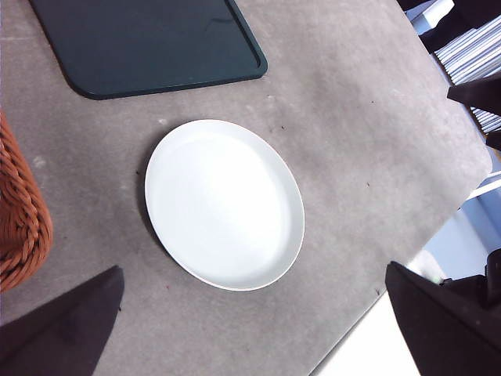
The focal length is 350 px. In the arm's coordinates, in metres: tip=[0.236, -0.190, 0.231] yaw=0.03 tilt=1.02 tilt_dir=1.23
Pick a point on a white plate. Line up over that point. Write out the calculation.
White plate: pixel (224, 201)
Going straight down, the gripper lands at: (120, 352)
Error right in the image ≈ 0.074 m
Error up in the image ≈ 0.150 m
Image right, in the arm's axes = (cos(yaw), sin(yaw)) = (cos(0.03), sin(0.03)) = (1.000, 0.030)
Image up, in the arm's axes = (-sin(yaw), cos(yaw)) = (-0.030, 1.000)
Move = error right * image right + error up * image up = 0.074 * (1.000, 0.030) + 0.150 * (-0.030, 1.000) = (0.069, 0.152) m
Target = tip + move = (0.236, -0.190) + (0.069, 0.152) = (0.305, -0.038) m
Length of the move = sqrt(0.069^2 + 0.152^2) = 0.167 m
Lined up to begin with (within 0.02 m)? 0.167 >= 0.02, so no
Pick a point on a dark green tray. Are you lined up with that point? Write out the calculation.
Dark green tray: pixel (149, 43)
Going straight down, the gripper lands at: (120, 352)
Error right in the image ≈ -0.039 m (as if seen from straight overhead; perspective puts the point's pixel right of the landing spot)
Error up in the image ≈ 0.313 m
Image right, in the arm's axes = (cos(yaw), sin(yaw)) = (cos(0.03), sin(0.03)) = (1.000, 0.030)
Image up, in the arm's axes = (-sin(yaw), cos(yaw)) = (-0.030, 1.000)
Move = error right * image right + error up * image up = -0.039 * (1.000, 0.030) + 0.313 * (-0.030, 1.000) = (-0.048, 0.312) m
Target = tip + move = (0.236, -0.190) + (-0.048, 0.312) = (0.188, 0.122) m
Length of the move = sqrt((-0.048)^2 + 0.312^2) = 0.316 m
Lined up (within 0.02 m)? 0.316 >= 0.02, so no
